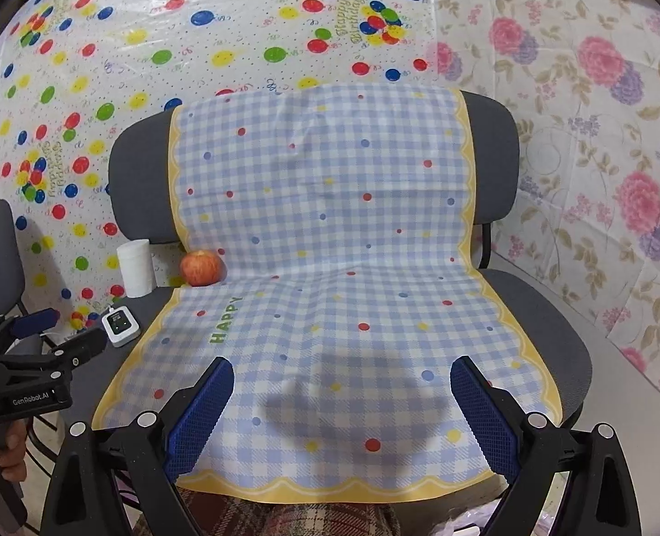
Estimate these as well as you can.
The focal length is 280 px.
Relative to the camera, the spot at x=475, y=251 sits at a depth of five hundred fifty-one millimetres.
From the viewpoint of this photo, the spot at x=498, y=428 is sixty-two millimetres away.
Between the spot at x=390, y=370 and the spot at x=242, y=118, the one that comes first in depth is the spot at x=390, y=370.
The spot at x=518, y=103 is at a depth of four hundred fifty-two millimetres.
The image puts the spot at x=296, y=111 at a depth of four hundred forty-three millimetres.
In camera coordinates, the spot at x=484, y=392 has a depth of seventy-seven millimetres.
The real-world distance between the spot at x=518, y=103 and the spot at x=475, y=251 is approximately three hundred seventy-four millimetres.
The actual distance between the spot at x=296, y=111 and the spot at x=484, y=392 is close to four hundred ninety-nine millimetres.
